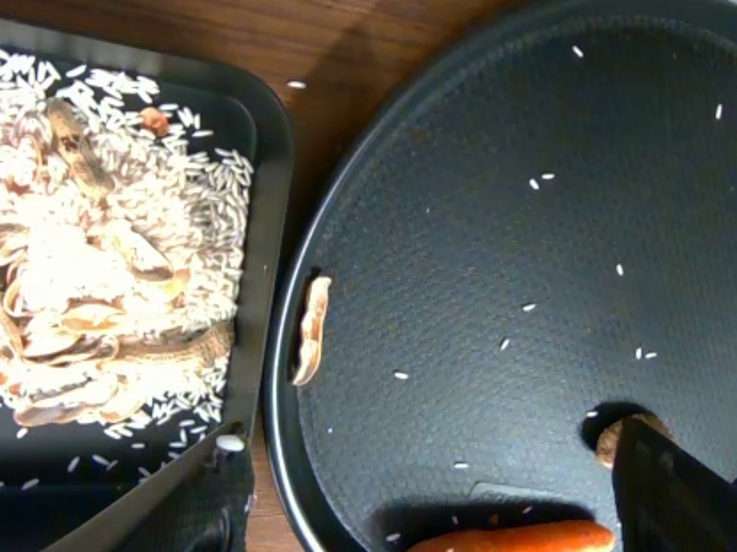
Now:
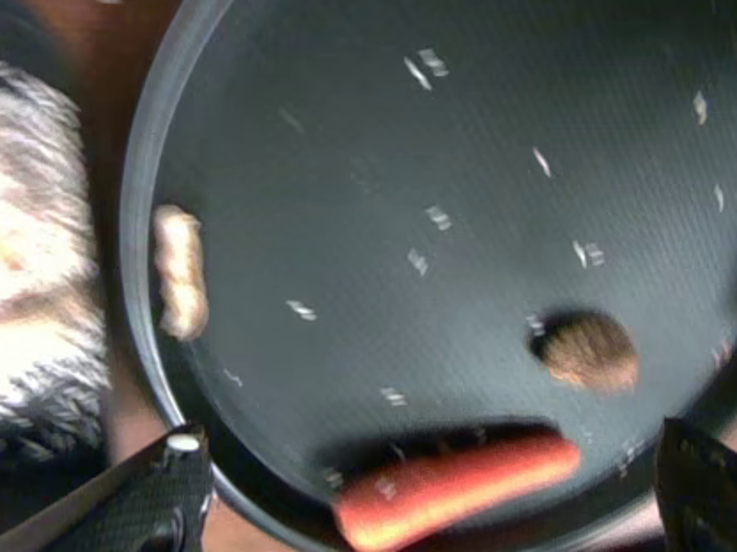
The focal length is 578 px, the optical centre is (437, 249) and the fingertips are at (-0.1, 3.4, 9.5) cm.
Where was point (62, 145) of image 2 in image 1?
[237, 205]
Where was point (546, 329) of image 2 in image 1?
[600, 420]
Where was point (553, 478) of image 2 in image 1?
out of view
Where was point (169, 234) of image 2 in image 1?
[310, 292]
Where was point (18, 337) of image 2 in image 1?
[162, 367]
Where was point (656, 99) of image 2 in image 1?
[718, 231]
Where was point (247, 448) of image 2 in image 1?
[324, 495]
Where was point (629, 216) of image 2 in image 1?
[683, 330]
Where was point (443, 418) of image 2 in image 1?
[498, 491]
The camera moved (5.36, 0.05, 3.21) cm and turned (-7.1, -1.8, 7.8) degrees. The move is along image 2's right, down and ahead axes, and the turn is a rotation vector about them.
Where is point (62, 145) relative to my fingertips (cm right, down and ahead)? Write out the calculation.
Match in image 1: (237, 205)
Lens distortion: small
Corrected for the turn = (237, 205) rotated by (7.1, 1.8, -7.8) degrees = (245, 160)
Disparity in x = 245 - 62 = 183 px
Pixels from centre = 245 - 437 = -192 px
Depth = (focal length * move right - pixels from centre * move ahead) / disparity = (578 * 5.36 - (-192) * 3.21) / 183 = (3098.08 - (-616.32)) / 183 = 3714.4 / 183 = 20.3 cm
Right of the camera = (x - centre x) * depth / focal length = (62 - 437) * 20.3 / 578 = -13.2 cm
Down from the camera = (y - centre y) * depth / focal length = (145 - 249) * 20.3 / 578 = -3.7 cm
From the fingertips = (right, down, depth) - fingertips = (-13.2, -3.7, 20.3) - (-0.1, 3.4, 9.5) = (-13.1, -7.1, 10.8) cm
Between the fingers? no
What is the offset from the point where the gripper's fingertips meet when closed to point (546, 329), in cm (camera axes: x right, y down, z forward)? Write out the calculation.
Match in image 1: (600, 420)
Lens distortion: small
Corrected for the turn = (600, 420) rotated by (7.1, 1.8, -7.8) degrees = (632, 322)
Disparity in x = 632 - 546 = 86 px
Pixels from centre = 632 - 437 = 195 px
Depth = (focal length * move right - pixels from centre * move ahead) / disparity = (578 * 5.36 - 195 * 3.21) / 86 = (3098.08 - 625.95) / 86 = 2472.13 / 86 = 28.7 cm
Right of the camera = (x - centre x) * depth / focal length = (546 - 437) * 28.7 / 578 = 5.4 cm
Down from the camera = (y - centre y) * depth / focal length = (329 - 249) * 28.7 / 578 = 4.0 cm
From the fingertips = (right, down, depth) - fingertips = (5.4, 4.0, 28.7) - (-0.1, 3.4, 9.5) = (5.5, 0.6, 19.2) cm
Between the fingers? no
